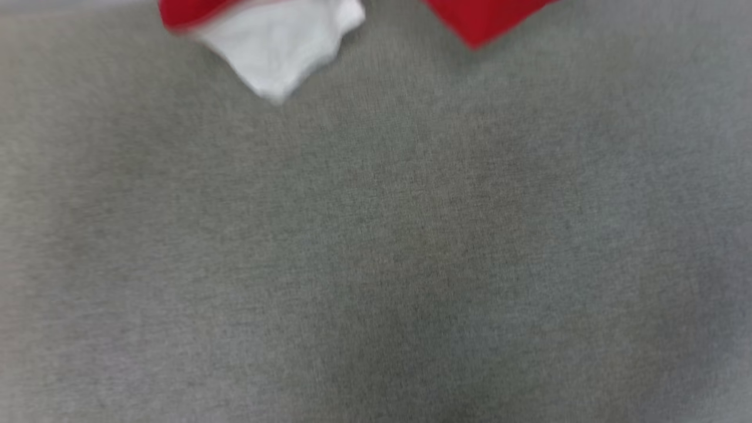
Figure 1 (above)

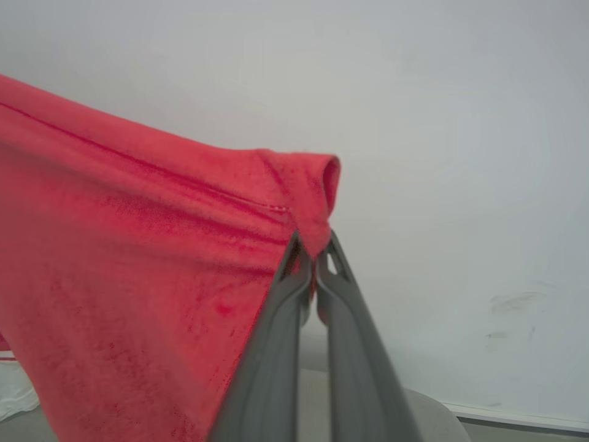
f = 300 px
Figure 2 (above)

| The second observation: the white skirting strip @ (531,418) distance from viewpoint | 69.0 centimetres |
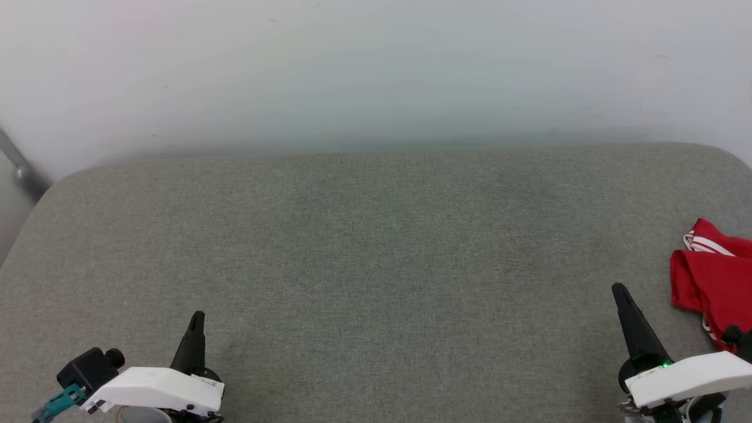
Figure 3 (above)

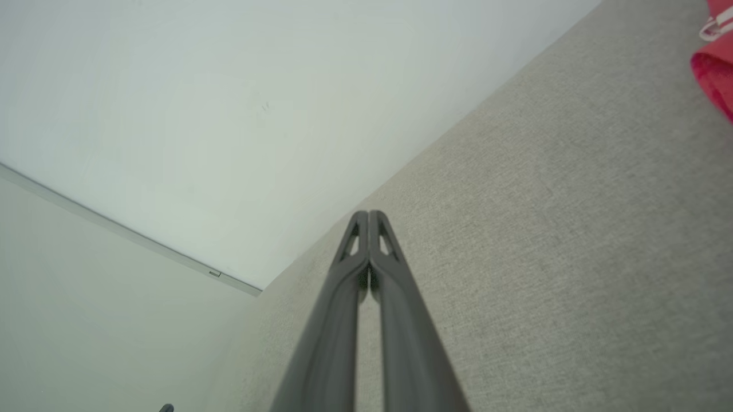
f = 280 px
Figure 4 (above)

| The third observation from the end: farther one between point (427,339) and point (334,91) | point (427,339) |
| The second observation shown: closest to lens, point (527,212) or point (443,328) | point (527,212) |
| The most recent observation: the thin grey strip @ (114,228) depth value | 89.6 centimetres |
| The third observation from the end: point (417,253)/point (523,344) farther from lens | point (523,344) |
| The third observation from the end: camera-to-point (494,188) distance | 38.0 centimetres |
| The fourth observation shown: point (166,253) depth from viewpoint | 95.5 centimetres |
